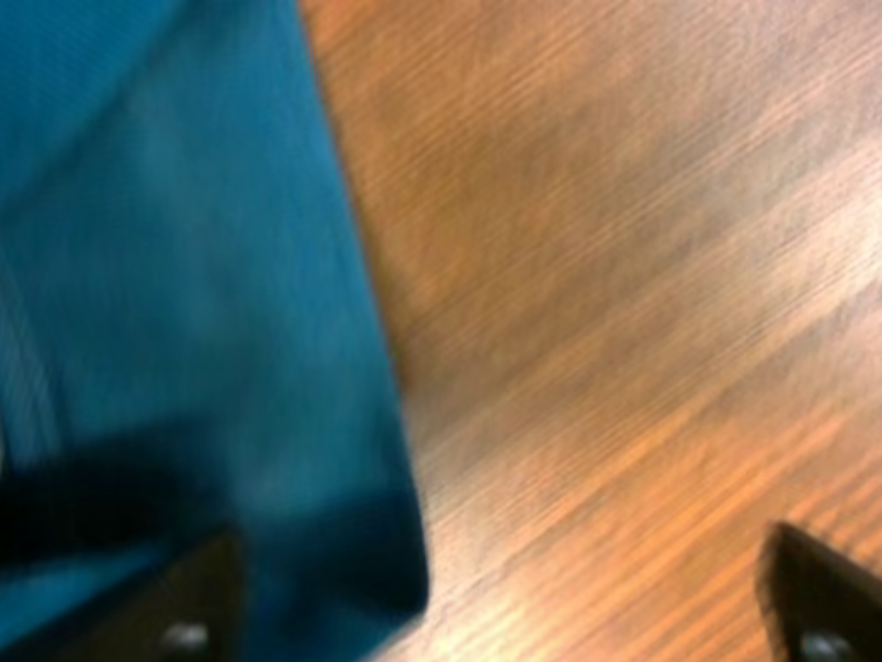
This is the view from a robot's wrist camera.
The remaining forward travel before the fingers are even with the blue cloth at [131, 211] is 2 inches.
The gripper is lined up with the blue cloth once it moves 3 inches left and 2 inches up.
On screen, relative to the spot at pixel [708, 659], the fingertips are higher.
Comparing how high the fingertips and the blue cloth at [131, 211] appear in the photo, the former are lower.
